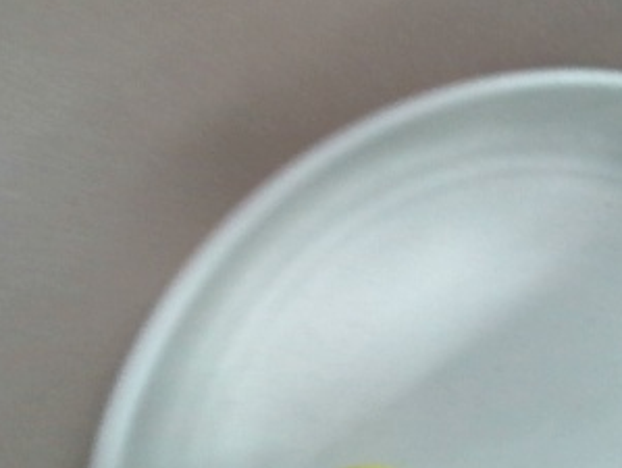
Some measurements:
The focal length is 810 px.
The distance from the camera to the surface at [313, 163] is 155 millimeters.
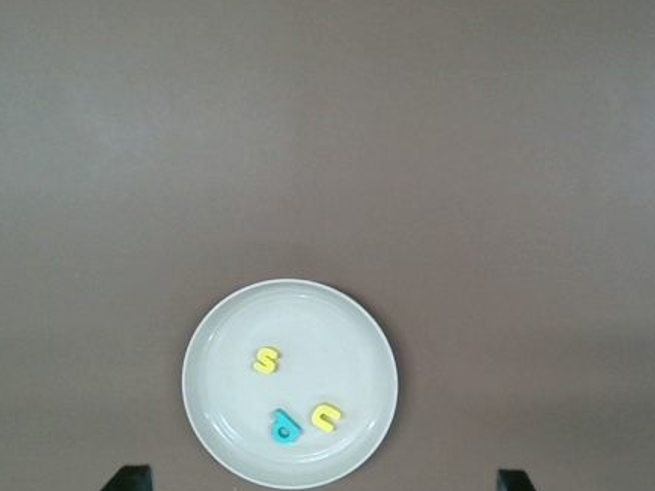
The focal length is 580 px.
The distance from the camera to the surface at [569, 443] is 529 millimeters.
